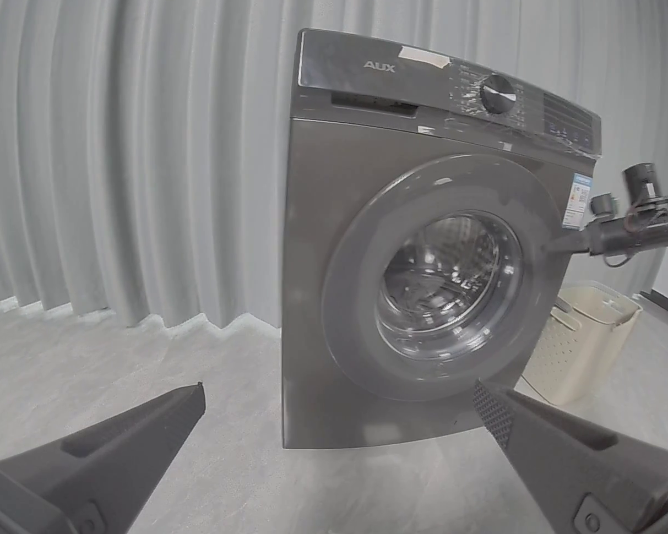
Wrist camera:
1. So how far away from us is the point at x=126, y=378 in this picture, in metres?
~0.741 metres
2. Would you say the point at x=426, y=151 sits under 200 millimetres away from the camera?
No
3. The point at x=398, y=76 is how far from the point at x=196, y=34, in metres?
~0.713 metres
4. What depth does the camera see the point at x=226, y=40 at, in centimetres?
~64.7 centimetres
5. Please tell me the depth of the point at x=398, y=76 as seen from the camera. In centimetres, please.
~32.5 centimetres
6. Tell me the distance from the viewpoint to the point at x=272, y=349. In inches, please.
~38.6 inches
